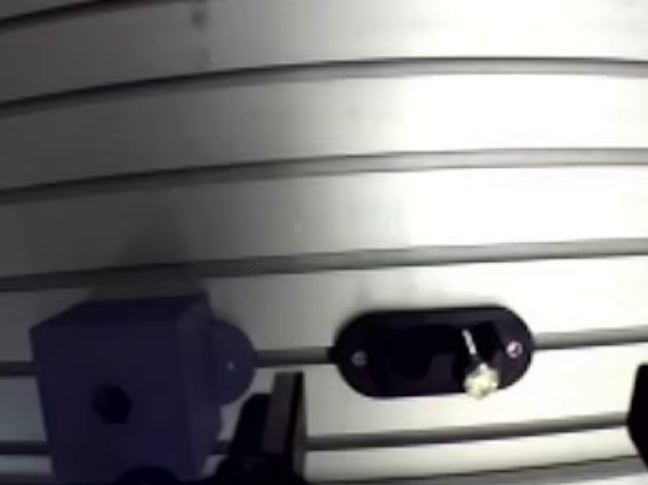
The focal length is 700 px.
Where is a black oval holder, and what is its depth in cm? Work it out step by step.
Location: (433, 351)
Edge pixels: (328, 356), (534, 347)
Apparent size = √((534 − 328)² + (356 − 347)²) = 206 px
True size ≈ 10.9 cm
Distance = focal length × true size / apparent size = 700 × 10.9 / 206 = 37.0 cm
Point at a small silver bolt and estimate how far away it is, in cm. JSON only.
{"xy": [478, 380], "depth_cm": 32.1}
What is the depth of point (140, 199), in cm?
35.5
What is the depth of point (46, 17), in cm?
34.4
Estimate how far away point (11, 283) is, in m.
0.369
